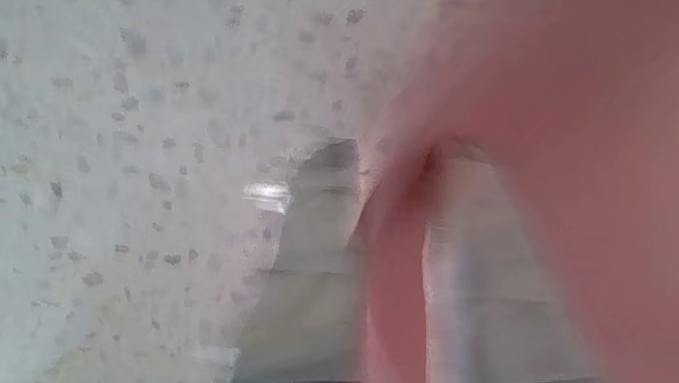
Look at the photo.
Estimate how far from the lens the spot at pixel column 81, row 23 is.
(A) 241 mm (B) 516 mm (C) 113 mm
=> C
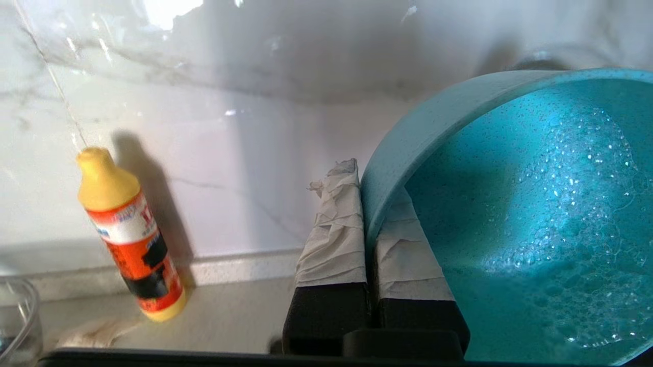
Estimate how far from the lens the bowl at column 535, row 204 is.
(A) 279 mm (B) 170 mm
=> B
